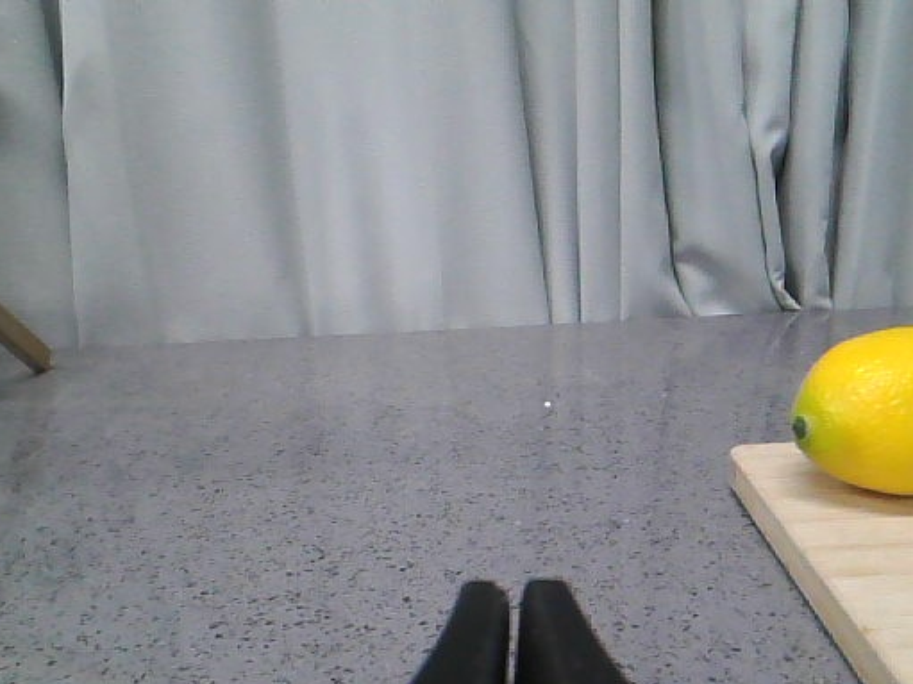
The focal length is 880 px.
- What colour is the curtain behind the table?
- The curtain is a light bluish grey.
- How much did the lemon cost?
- Can't tell from the photo.
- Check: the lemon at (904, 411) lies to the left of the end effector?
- No
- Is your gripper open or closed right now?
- Closed, or very nearly so.
